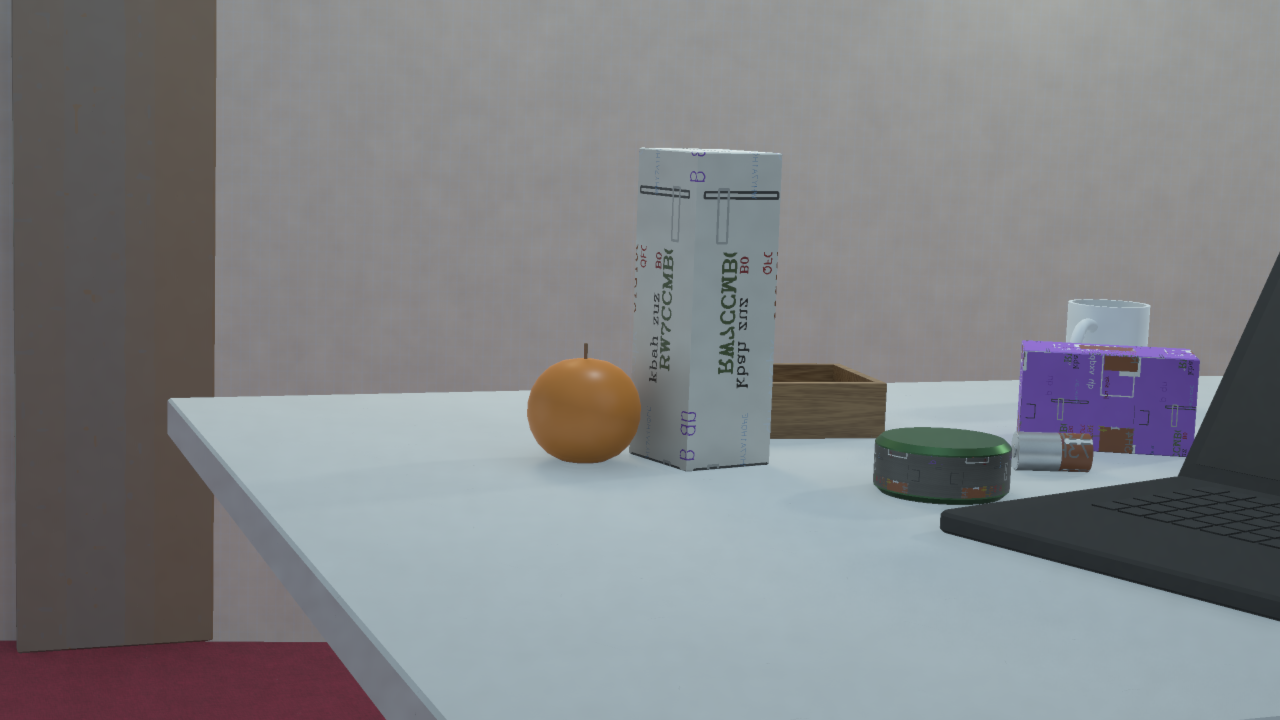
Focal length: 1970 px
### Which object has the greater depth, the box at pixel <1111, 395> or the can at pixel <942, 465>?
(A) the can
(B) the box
(B)

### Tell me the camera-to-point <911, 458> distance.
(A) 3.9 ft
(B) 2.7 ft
(A)

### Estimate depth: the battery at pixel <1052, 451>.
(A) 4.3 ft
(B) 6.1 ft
(A)

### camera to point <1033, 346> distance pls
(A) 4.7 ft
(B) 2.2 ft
(A)

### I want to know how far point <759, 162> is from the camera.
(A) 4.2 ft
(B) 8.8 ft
(A)

